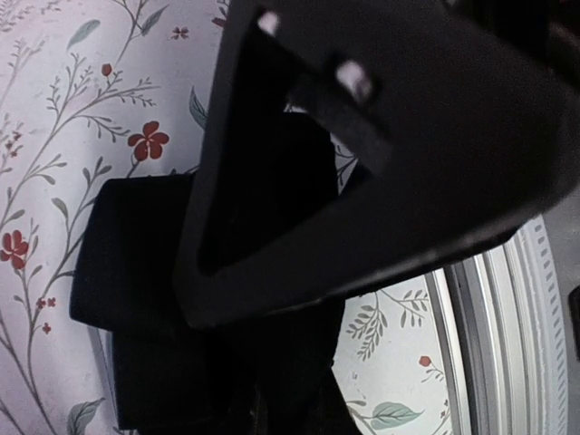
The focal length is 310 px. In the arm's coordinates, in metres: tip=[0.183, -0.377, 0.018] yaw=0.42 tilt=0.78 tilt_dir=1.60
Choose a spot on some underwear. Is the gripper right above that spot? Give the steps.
Underwear: at (136, 263)
Where the gripper would land: (288, 369)
Error right in the image ≈ -0.049 m
Error up in the image ≈ 0.033 m
Image right, in the arm's axes = (cos(yaw), sin(yaw)) = (cos(0.42), sin(0.42)) = (0.913, 0.408)
Image up, in the arm's axes = (-sin(yaw), cos(yaw)) = (-0.408, 0.913)
Move = error right · image right + error up · image up = -0.049 · (0.913, 0.408) + 0.033 · (-0.408, 0.913) = (-0.058, 0.010) m
Target = tip + move = (0.183, -0.377) + (-0.058, 0.010) = (0.125, -0.367) m
Distance to move = √((-0.058)² + 0.010²) = 0.059 m
Lined up (within 0.02 m)? 0.059 ≥ 0.02, so no
